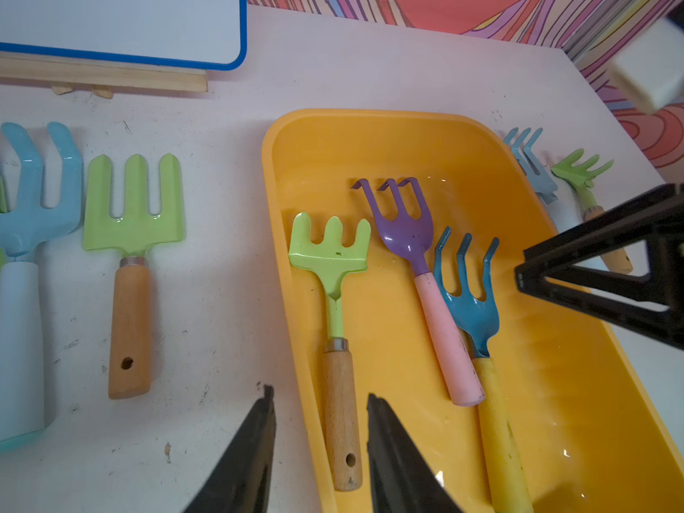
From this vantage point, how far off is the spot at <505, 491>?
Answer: About 8.8 in
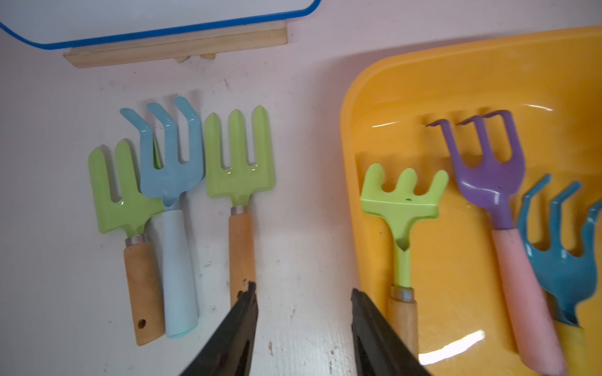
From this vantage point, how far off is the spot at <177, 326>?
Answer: About 7.0 in
